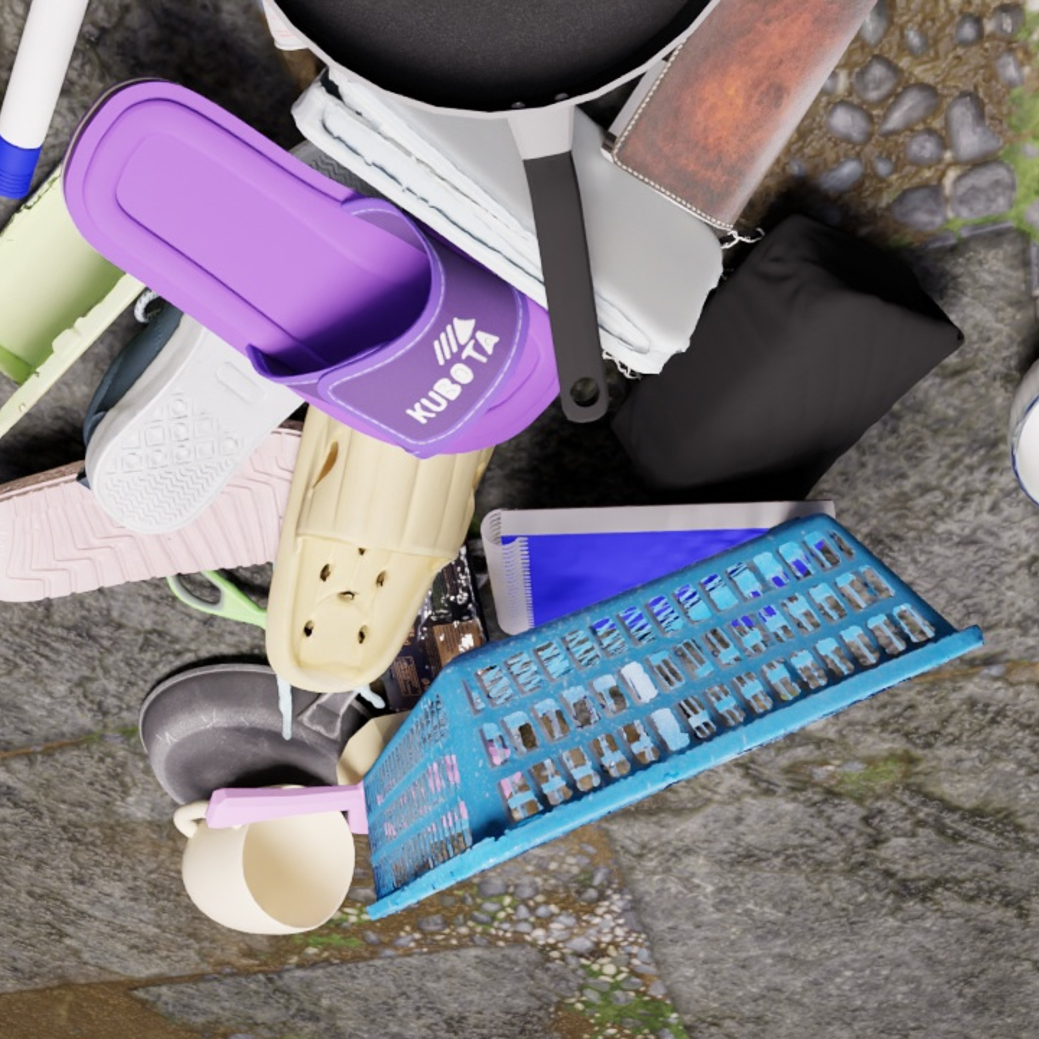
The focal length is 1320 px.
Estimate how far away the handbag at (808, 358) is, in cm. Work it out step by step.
Edge pixels: (656, 490), (897, 258)
Actual span across the line of sight ≈ 17.4 cm
Apparent span = √((897 − 656)² + (490 − 258)²) = 335 px
Distance from the camera = focal length × actual span ÷ apparent span = 1320 × 17.4 ÷ 335 = 68.6 cm
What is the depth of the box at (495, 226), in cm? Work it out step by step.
Edge pixels: (327, 74), (691, 334)
Actual span across the line of sight ≈ 20.8 cm
Apparent span = √((691 − 327)² + (334 − 74)²) = 447 px
Distance from the camera = focal length × actual span ÷ apparent span = 1320 × 20.8 ÷ 447 = 61.4 cm
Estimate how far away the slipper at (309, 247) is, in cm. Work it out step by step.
Edge pixels: (74, 137), (538, 416)
Actual span across the line of sight ≈ 24.6 cm
Apparent span = √((538 − 74)² + (416 − 137)²) = 541 px
Distance from the camera = focal length × actual span ÷ apparent span = 1320 × 24.6 ÷ 541 = 60.0 cm
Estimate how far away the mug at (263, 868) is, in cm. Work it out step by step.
Edge pixels: (181, 868), (354, 868)
Actual span across the line of sight ≈ 11.9 cm
Apparent span = 354 − 181 = 173 px
Distance from the camera = focal length × actual span ÷ apparent span = 1320 × 11.9 ÷ 173 = 90.8 cm
